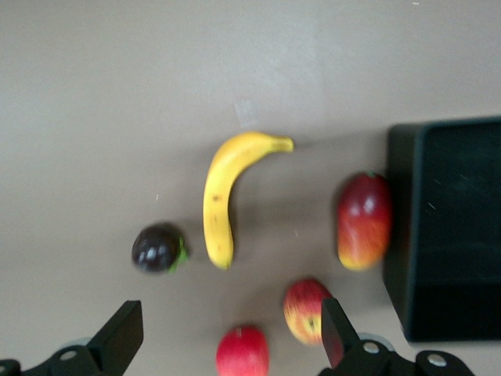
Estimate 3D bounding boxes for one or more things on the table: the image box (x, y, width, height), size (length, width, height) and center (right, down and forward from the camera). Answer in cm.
1. red apple: [337, 172, 55, 98], [11.6, 5.6, 5.7], [13.1, 3.8, 36.3] cm
2. yellow banana: [204, 132, 90, 137], [18.0, 7.5, 4.0], [-2.1, 0.9, 37.4] cm

